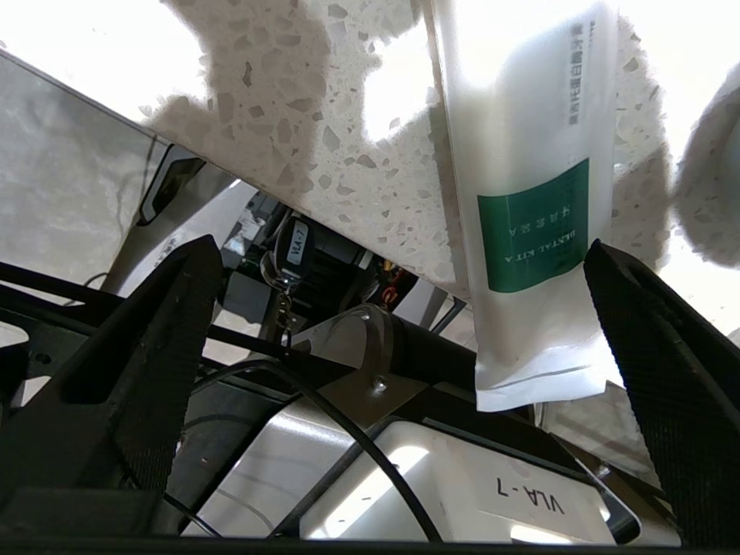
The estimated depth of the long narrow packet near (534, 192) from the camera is 11.2 centimetres.
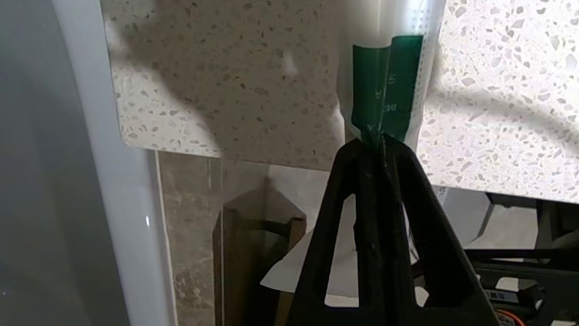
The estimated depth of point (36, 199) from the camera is 120.5 centimetres.
